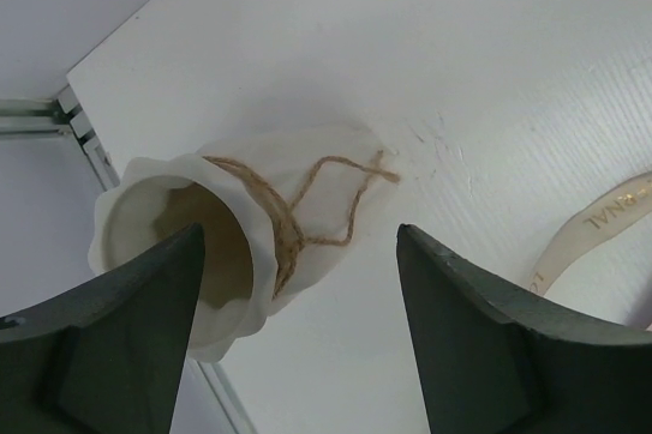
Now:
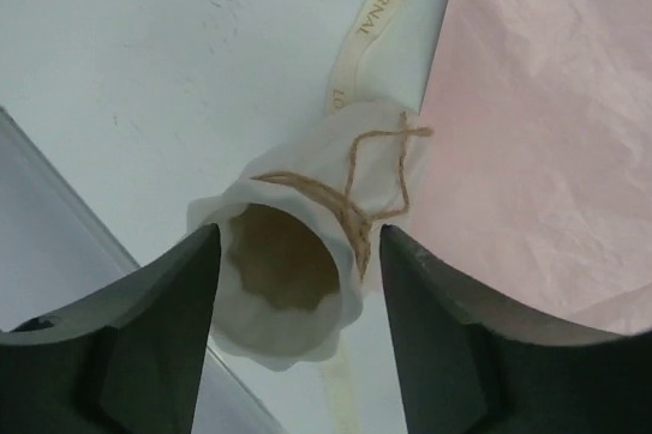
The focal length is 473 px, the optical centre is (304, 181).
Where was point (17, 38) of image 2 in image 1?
[150, 88]
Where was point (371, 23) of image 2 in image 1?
[605, 219]
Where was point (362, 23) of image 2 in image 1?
[593, 214]
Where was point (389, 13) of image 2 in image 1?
[630, 218]
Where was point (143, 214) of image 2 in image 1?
hidden
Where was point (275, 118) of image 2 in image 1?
hidden
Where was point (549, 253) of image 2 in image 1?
out of view
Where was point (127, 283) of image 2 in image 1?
on the gripper
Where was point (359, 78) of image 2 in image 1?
[569, 270]
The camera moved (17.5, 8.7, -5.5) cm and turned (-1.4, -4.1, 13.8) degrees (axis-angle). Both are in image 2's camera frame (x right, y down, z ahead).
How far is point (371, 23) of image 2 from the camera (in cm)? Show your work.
Match in image 1: (605, 219)
Lens distortion: small
With the camera's turn undone = (605, 219) rotated by (1.4, 4.1, -13.8) degrees = (654, 128)
Shift in x = 654 - 371 = 283 px
Pixels from centre = 654 - 304 = 350 px
Depth = (focal length * move right - pixels from centre * move ahead) / shift = (473 * 17.5 - 350 * (-5.5)) / 283 = (8277.5 - (-1925)) / 283 = 10202.5 / 283 = 36.1 cm
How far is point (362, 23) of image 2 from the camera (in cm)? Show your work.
Match in image 1: (593, 214)
Lens distortion: small
With the camera's turn undone = (593, 214) rotated by (1.4, 4.1, -13.8) degrees = (640, 126)
Shift in x = 640 - 362 = 278 px
Pixels from centre = 640 - 304 = 336 px
Depth = (focal length * move right - pixels from centre * move ahead) / shift = (473 * 17.5 - 336 * (-5.5)) / 278 = (8277.5 - (-1848)) / 278 = 10125.5 / 278 = 36.4 cm
